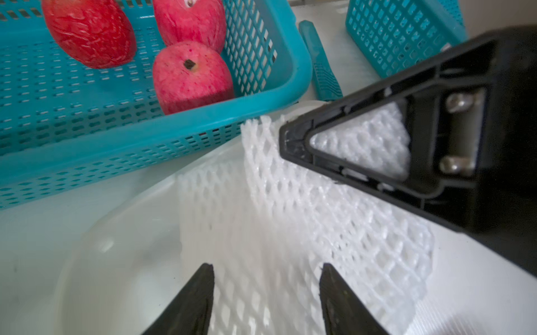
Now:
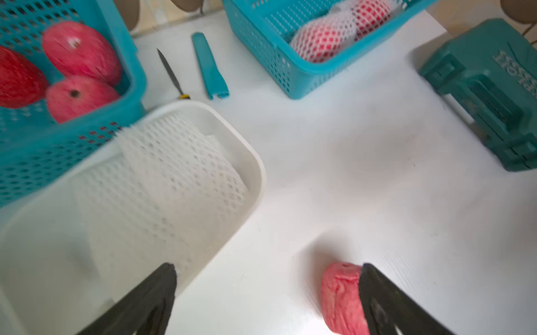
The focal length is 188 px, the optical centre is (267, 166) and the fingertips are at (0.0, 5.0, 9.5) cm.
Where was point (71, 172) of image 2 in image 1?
[180, 173]
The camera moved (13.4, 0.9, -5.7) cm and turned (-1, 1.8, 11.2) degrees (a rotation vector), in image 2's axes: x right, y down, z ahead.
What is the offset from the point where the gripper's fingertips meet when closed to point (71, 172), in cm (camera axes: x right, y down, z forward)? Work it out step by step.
Match in image 1: (180, 173)
Lens distortion: small
With the camera's turn undone = (180, 173) rotated by (1, -1.8, -11.2) degrees = (176, 187)
Shift in x = 176 - 71 = 105 px
Pixels from centre = 176 - 267 = -91 px
Depth = (focal length · move right - pixels from centre · move ahead) / shift = (188 · 13.4 - (-91) · (-5.7)) / 105 = (2519.2 - 518.7) / 105 = 2000.5 / 105 = 19.1 cm
Right of the camera = (x - centre x) · depth / focal length = (71 - 267) · 19.1 / 188 = -19.9 cm
Down from the camera = (y - centre y) · depth / focal length = (172 - 166) · 19.1 / 188 = 0.6 cm
Offset = (right, down, depth) - fingertips = (-19.9, 0.6, 19.1) - (0.0, 5.0, 9.5) = (-19.9, -4.4, 9.6) cm
Between the fingers? no
